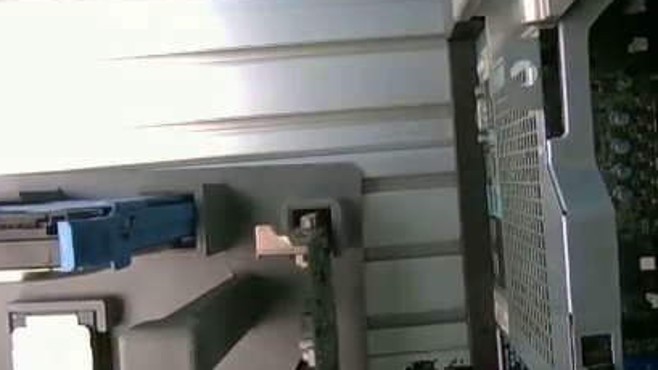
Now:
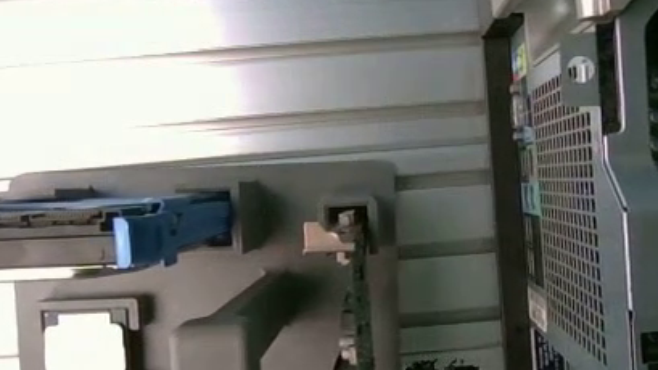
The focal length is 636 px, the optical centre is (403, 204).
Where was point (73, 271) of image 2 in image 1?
[23, 274]
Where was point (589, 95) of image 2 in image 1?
[534, 99]
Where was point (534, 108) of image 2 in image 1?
[496, 111]
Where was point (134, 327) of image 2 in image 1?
[101, 329]
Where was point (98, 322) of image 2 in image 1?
[66, 324]
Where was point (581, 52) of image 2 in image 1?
[526, 56]
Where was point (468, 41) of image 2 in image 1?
[435, 43]
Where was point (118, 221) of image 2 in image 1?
[62, 224]
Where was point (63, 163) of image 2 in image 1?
[32, 165]
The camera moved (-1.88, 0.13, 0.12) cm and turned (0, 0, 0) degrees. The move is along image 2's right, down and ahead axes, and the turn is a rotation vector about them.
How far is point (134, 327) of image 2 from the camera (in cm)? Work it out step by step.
Match in image 1: (101, 329)
Lens distortion: small
With the camera's turn undone = (101, 329) rotated by (0, 0, 0) degrees = (101, 329)
Shift in x = 101 − 134 = -33 px
Pixels from centre = 101 − 403 = -302 px
Depth = (focal length × move right − pixels from centre × move ahead) / shift = (636 × (-1.88) − (-302) × 0.12) / (-33) = (-1195.68 − (-36.24)) / (-33) = -1159.44 / (-33) = 35.1 cm
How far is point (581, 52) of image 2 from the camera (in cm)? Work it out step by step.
Match in image 1: (526, 56)
Lens distortion: small
With the camera's turn undone = (526, 56) rotated by (0, 0, 0) degrees = (526, 56)
Shift in x = 526 − 581 = -55 px
Pixels from centre = 526 − 403 = 123 px
Depth = (focal length × move right − pixels from centre × move ahead) / shift = (636 × (-1.88) − 123 × 0.12) / (-55) = (-1195.68 − 14.76) / (-55) = -1210.44 / (-55) = 22.0 cm
